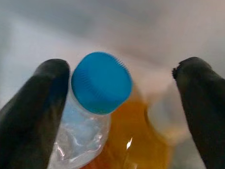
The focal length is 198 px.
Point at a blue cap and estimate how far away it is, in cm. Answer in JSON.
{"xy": [101, 82], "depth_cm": 9.2}
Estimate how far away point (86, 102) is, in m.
0.092
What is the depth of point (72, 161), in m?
0.117
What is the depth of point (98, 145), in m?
0.116
